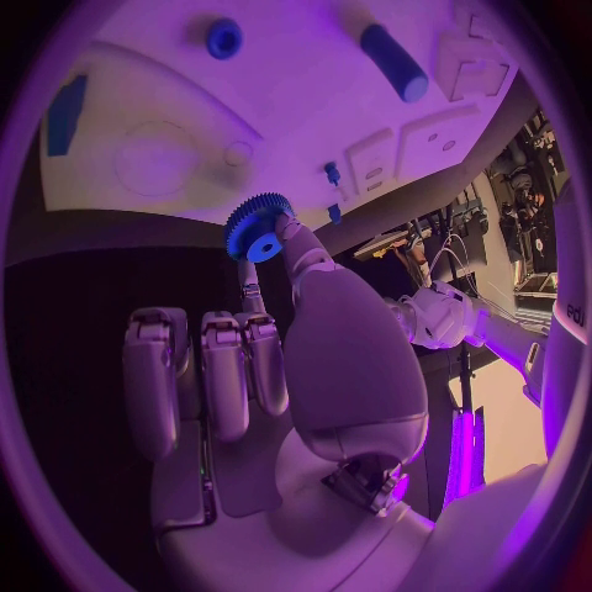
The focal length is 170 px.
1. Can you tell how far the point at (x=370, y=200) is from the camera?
Estimated at 26.8 centimeters.
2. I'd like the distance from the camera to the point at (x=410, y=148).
Around 13.3 centimeters.
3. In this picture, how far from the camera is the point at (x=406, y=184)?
Depth: 23.9 centimeters.
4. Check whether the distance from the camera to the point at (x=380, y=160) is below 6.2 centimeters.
Nope
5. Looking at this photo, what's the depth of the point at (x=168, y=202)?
That's 11.7 centimeters.
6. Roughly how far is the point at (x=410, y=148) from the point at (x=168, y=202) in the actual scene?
My estimate is 25.8 centimeters.
